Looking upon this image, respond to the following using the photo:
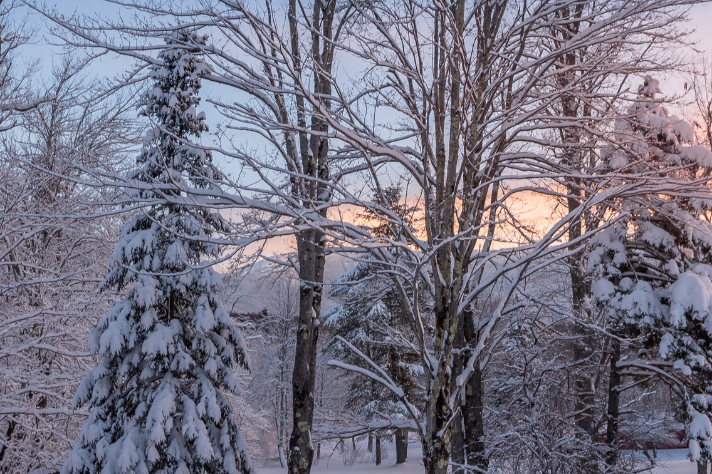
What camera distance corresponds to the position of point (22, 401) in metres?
16.4

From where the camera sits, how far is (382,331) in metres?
22.6

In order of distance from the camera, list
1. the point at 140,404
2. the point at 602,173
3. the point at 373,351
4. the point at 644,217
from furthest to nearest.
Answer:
the point at 373,351
the point at 644,217
the point at 140,404
the point at 602,173

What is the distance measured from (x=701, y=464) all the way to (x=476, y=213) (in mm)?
11478

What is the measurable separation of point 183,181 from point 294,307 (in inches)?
1393

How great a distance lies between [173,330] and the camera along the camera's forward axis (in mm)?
10979

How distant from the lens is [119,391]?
36.6 ft

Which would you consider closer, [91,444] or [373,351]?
[91,444]

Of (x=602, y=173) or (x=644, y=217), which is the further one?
(x=644, y=217)

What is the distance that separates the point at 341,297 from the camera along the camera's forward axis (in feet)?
93.4

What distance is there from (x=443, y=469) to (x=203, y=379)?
4.16 m

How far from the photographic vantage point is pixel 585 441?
12742 mm

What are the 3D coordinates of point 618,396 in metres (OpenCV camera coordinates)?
(4.33, 2.71, 13.83)

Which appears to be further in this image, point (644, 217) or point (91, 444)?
point (644, 217)

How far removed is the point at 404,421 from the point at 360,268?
9552 mm

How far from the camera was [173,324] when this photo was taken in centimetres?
1102

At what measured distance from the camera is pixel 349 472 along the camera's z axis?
3812cm

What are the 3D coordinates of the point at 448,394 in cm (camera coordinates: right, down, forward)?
(98, 174, 877)

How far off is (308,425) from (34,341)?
621cm

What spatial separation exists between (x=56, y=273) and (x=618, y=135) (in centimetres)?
1265

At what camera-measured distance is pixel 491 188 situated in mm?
9429

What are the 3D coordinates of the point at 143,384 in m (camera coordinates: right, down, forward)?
(-3.09, 2.16, 11.00)

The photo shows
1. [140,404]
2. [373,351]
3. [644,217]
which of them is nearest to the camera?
[140,404]
